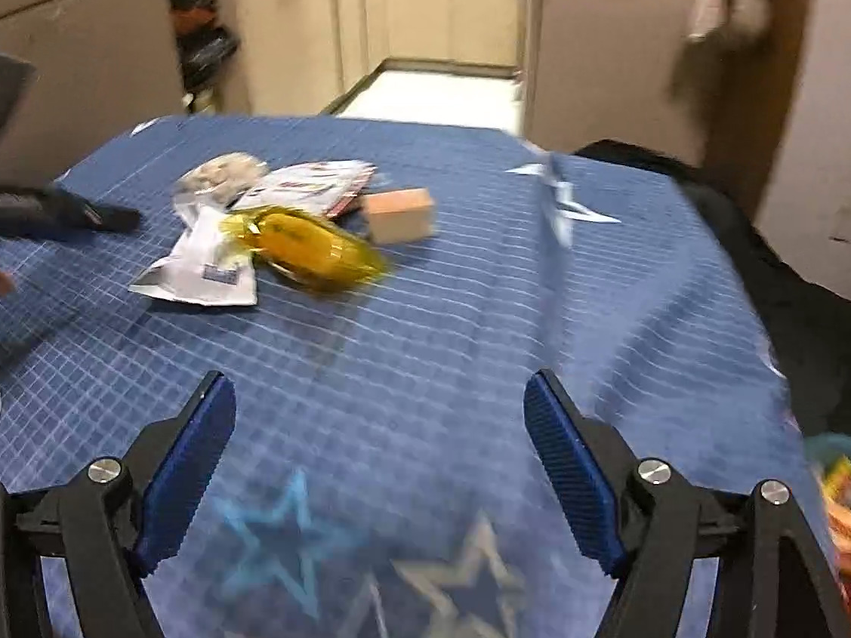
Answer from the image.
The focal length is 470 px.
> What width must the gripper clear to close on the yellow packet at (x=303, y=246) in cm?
4.6
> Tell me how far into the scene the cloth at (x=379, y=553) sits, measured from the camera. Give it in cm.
17.8
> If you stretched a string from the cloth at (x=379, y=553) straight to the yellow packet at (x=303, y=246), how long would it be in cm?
19.3
